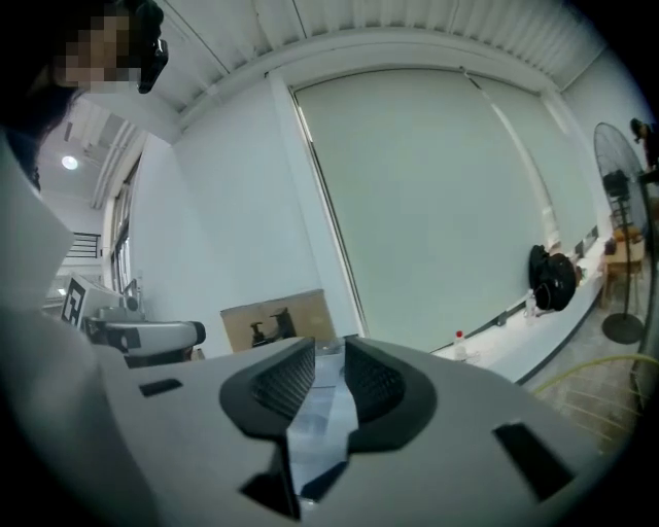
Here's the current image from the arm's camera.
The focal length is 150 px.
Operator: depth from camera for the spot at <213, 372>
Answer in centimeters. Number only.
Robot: 4.2
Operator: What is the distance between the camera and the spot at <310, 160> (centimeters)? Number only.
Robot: 66.8
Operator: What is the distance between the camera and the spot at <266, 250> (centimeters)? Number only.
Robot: 68.4
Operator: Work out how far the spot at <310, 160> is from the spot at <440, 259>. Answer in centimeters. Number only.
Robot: 83.2
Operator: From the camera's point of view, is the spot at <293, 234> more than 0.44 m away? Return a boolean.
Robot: true
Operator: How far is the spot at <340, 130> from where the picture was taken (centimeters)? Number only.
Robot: 80.8
